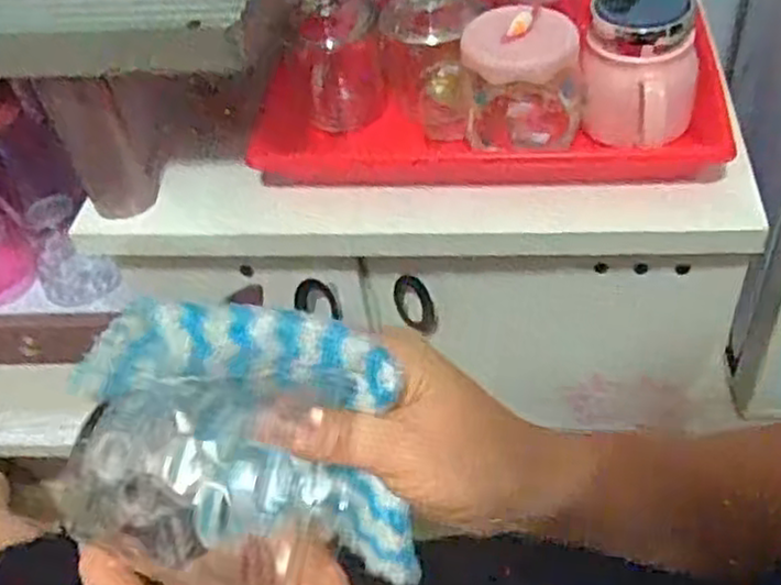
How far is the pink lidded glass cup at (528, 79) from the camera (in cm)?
59.7
